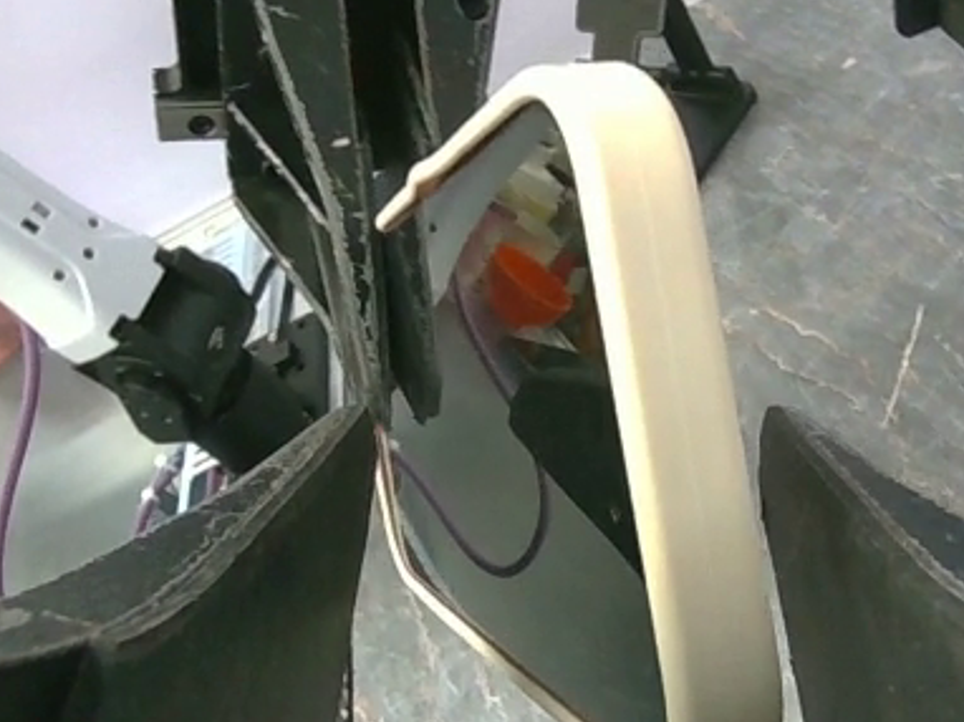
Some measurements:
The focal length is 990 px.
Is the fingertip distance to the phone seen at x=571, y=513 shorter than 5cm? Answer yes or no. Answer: Yes.
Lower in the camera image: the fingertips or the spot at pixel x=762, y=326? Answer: The fingertips.
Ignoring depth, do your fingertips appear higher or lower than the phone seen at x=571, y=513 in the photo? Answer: Higher.
